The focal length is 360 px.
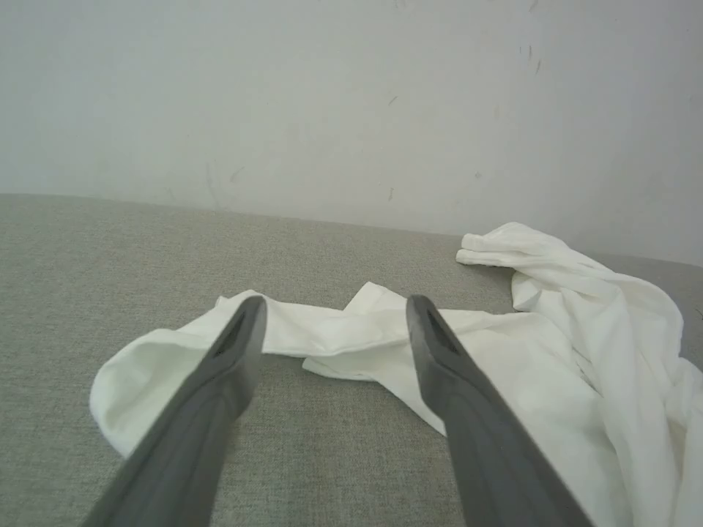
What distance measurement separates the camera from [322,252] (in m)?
0.33

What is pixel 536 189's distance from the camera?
569 mm

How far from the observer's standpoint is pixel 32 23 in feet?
1.27

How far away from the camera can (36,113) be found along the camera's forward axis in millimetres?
441

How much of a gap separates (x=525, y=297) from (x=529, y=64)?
1.124ft

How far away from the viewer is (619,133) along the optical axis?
52.6 centimetres

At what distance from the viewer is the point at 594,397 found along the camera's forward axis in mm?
195

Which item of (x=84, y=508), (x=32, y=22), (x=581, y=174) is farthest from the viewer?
(x=581, y=174)

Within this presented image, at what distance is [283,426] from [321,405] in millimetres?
23

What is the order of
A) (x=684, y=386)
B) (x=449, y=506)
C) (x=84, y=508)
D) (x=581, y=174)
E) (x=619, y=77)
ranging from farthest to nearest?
(x=581, y=174) > (x=619, y=77) > (x=684, y=386) > (x=449, y=506) > (x=84, y=508)

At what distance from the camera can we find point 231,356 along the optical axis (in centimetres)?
8.1

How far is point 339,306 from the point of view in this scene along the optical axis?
0.27m

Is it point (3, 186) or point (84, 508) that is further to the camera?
point (3, 186)

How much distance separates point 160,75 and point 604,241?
74.5 centimetres

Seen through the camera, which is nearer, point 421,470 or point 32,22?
point 421,470

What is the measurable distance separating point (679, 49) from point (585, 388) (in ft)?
1.79

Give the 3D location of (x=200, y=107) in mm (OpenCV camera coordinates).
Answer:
(-194, -200, 457)

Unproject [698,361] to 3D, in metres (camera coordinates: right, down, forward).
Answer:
(0.285, 0.081, 0.290)

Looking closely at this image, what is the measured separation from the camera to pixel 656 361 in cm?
20.8

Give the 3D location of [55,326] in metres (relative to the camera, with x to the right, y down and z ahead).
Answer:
(-0.177, 0.038, 0.212)

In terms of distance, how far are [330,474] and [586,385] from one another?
146 mm

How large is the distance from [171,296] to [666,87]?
67.5cm

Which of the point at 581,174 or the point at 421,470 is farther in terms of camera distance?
the point at 581,174
